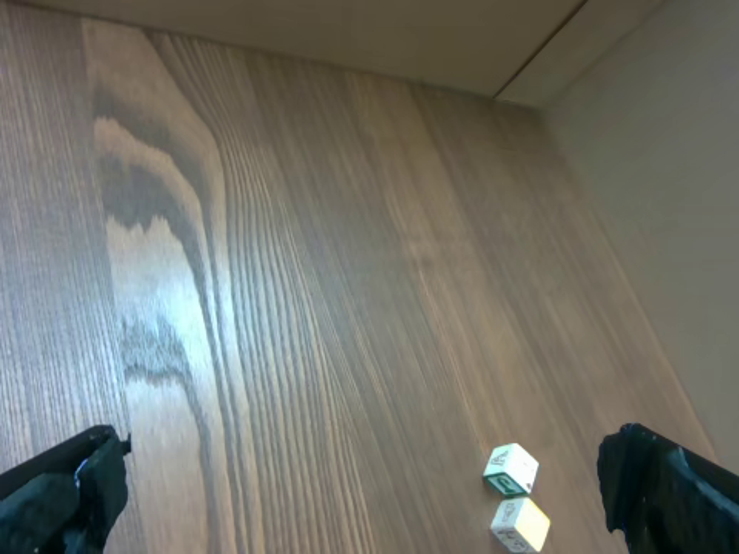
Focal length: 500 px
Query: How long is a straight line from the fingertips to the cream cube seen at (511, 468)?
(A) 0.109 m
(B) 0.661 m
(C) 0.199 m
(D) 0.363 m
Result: D
